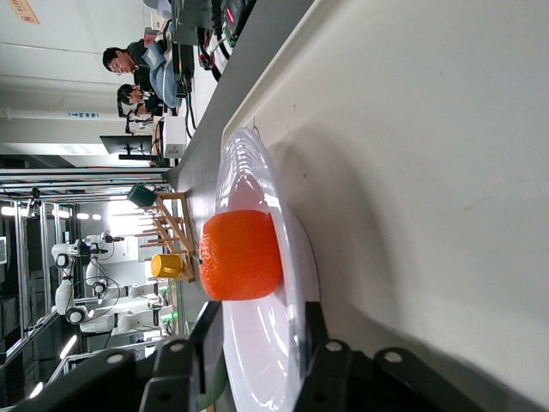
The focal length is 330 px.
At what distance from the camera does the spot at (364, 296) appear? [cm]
Close to 15.9 cm.
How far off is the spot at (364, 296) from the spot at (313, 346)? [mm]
Somewhere around 47 mm.
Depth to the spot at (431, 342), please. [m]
It's 0.121 m away.
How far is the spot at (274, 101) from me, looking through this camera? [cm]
Its depth is about 25.9 cm.
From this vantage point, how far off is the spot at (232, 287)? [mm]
About 223 mm.
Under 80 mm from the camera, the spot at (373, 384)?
No.
